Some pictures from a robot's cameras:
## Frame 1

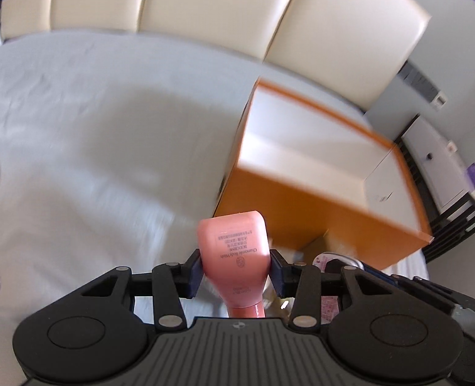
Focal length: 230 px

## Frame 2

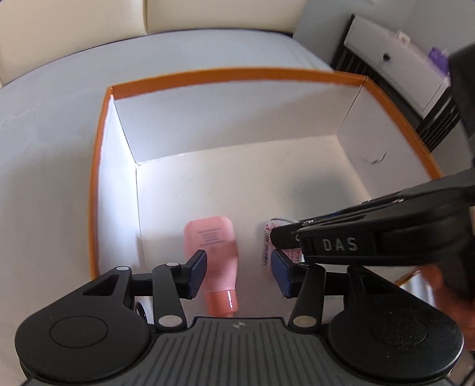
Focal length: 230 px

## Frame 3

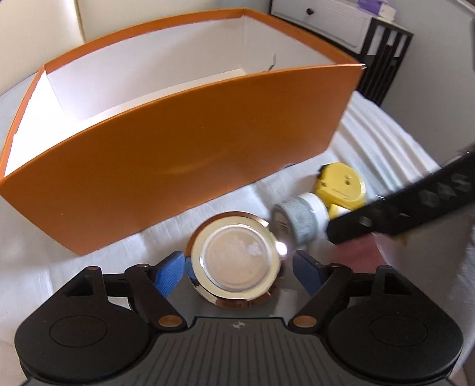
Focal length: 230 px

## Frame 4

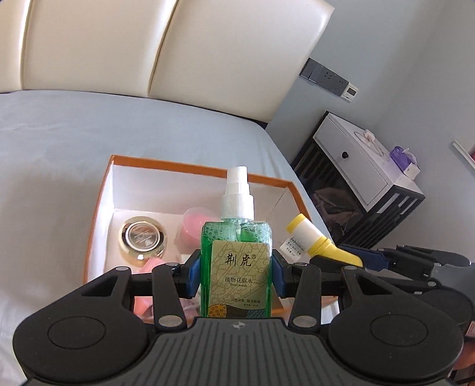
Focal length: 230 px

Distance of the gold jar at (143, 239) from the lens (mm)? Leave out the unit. 302
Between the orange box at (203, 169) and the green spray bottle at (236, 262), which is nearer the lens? green spray bottle
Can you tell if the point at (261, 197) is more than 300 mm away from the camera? Yes.
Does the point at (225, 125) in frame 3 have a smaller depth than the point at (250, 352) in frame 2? No.
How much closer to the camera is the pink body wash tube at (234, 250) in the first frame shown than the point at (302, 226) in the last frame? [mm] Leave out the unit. 70
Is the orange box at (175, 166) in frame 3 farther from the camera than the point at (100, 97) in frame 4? No.
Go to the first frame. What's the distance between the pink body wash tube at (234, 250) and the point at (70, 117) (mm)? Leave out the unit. 399
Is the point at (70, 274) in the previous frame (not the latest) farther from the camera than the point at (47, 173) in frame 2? No.
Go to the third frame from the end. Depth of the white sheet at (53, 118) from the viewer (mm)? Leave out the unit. 292
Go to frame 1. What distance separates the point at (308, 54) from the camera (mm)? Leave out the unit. 620
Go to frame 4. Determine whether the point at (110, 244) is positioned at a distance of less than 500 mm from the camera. Yes.
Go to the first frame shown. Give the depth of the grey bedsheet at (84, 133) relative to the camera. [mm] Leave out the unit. 307
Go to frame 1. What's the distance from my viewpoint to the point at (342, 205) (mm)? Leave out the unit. 221
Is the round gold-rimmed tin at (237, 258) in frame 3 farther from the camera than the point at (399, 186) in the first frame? No.
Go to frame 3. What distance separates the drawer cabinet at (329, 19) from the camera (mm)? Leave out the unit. 553
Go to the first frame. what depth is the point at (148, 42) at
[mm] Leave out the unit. 580
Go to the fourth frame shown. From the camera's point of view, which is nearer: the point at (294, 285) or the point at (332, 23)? point at (294, 285)
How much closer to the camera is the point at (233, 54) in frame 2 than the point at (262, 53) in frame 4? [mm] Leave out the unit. 179
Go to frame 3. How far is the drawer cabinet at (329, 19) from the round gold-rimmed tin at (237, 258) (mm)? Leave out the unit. 811
